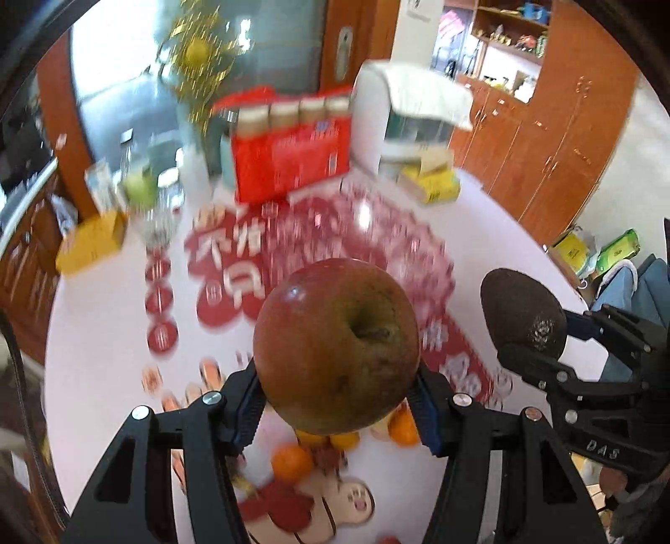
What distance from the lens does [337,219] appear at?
1.571 ft

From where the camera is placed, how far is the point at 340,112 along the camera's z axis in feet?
1.53

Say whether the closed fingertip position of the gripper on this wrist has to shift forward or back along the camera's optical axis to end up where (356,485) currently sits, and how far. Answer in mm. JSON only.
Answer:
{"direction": "forward", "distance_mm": 99}

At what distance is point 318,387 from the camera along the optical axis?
0.07m

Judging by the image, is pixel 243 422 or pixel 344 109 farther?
pixel 344 109

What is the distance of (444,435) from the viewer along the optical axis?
60 mm

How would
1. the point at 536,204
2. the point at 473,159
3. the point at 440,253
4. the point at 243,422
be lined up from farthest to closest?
the point at 473,159 → the point at 536,204 → the point at 440,253 → the point at 243,422

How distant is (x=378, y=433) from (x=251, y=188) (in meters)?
0.46

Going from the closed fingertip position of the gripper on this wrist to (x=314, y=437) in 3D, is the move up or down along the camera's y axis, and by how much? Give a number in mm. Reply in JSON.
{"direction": "down", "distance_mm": 133}

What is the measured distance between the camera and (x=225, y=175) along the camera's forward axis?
516 mm

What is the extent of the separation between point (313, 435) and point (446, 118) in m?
0.66

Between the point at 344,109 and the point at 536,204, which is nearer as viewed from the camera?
the point at 344,109

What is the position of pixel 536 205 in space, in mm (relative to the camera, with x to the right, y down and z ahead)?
(1496, -577, 1396)

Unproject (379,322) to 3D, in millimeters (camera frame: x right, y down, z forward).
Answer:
(14, 12, 80)

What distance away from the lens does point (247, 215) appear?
478 mm

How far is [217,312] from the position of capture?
1.138ft

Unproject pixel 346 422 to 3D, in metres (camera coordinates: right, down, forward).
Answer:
(0.004, 0.045, 0.074)

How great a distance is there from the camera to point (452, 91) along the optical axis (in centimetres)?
45.0

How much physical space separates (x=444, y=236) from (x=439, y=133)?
1.001 ft

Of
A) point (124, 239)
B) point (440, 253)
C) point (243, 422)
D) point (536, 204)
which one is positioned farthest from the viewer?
point (536, 204)

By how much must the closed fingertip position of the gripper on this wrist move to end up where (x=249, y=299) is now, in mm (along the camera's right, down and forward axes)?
(-124, -11, 235)

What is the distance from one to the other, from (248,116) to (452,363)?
20.37 inches

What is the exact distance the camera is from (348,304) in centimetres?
7.7

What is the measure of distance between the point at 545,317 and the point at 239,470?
330 millimetres

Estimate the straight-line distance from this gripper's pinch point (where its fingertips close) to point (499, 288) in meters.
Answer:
0.12

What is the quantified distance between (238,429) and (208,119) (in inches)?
25.44

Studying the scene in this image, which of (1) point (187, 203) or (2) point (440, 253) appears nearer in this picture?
(2) point (440, 253)
